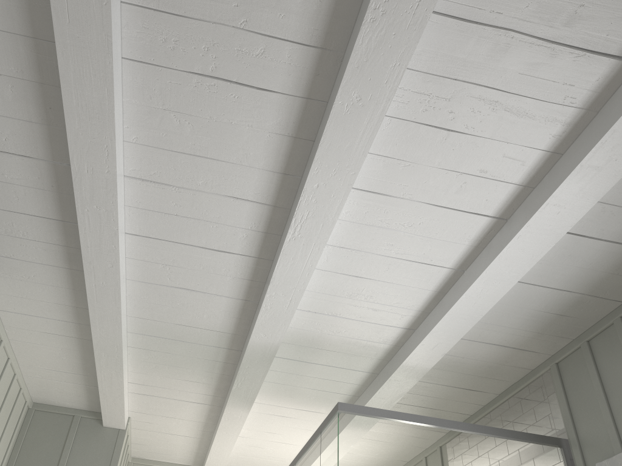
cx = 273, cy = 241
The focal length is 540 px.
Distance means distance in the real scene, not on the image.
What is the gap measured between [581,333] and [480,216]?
3.67ft

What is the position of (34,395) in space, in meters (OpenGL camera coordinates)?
(-1.78, -1.15, -4.00)

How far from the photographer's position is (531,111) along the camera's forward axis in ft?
5.74

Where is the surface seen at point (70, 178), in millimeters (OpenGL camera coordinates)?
(-821, 256, -2168)

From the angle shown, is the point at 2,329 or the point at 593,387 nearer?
the point at 593,387

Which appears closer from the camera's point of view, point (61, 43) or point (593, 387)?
point (61, 43)

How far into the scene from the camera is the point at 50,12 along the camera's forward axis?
1.62 m

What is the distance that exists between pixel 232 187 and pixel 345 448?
52.7 inches

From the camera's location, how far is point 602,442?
2.50 m

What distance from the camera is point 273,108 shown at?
5.99ft

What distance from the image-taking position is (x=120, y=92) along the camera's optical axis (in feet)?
5.91

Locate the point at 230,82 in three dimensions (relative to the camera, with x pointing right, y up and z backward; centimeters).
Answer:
(-14, 52, -176)

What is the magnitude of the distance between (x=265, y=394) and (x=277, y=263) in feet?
5.35

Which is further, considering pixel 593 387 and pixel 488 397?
pixel 488 397

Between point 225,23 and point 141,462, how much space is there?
14.6 ft

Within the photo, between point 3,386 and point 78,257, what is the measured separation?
1.45 metres

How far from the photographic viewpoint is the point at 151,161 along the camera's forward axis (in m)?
2.06

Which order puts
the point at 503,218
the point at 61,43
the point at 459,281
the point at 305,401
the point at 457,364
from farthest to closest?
the point at 305,401 > the point at 457,364 > the point at 459,281 > the point at 503,218 > the point at 61,43

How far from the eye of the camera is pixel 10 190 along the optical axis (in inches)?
88.8

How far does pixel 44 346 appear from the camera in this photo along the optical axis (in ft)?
11.0

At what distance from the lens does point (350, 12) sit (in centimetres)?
155

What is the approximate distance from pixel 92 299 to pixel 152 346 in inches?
26.5

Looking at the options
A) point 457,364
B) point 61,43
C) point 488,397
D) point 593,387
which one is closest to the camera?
point 61,43
